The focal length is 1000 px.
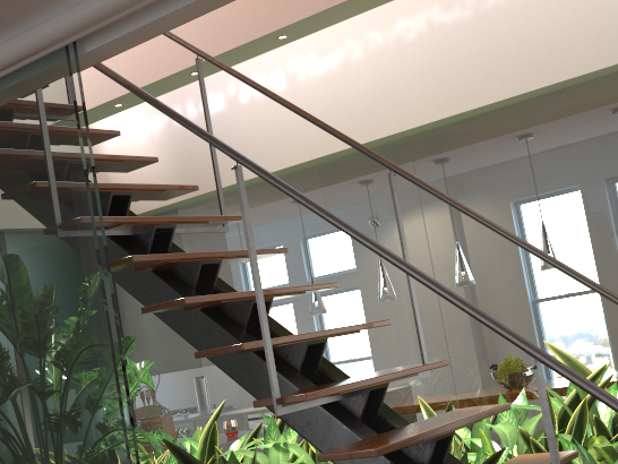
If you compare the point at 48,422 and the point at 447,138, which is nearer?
the point at 48,422

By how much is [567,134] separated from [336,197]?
1.35 metres

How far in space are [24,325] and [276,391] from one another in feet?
2.79

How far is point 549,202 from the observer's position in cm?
466

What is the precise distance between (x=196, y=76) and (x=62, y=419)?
241 centimetres

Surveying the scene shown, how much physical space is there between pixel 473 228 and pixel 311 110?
109 cm

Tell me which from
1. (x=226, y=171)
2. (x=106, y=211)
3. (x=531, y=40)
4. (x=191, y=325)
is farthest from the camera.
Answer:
(x=226, y=171)

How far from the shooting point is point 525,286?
4741mm

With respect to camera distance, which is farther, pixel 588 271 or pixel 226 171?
pixel 226 171

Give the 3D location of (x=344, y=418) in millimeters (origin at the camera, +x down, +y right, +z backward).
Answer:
(557, 107, -3002)

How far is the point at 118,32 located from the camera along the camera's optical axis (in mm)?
2890

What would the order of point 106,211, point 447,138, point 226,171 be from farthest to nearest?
point 226,171 > point 447,138 > point 106,211

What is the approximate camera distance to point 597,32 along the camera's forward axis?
4.35 metres

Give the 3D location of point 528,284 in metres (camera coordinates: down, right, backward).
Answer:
(0.25, 1.04, -4.73)

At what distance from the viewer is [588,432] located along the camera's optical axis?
13.1ft

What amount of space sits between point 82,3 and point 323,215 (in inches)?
34.3

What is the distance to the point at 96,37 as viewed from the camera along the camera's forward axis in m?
2.95

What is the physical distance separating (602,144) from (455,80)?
76 centimetres

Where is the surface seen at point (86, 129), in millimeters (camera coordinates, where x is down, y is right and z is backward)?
(-299, -649, -2948)

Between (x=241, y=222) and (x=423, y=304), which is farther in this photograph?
(x=241, y=222)

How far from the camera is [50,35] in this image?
9.29ft

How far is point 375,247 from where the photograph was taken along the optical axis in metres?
2.56

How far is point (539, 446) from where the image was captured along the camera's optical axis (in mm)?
3729
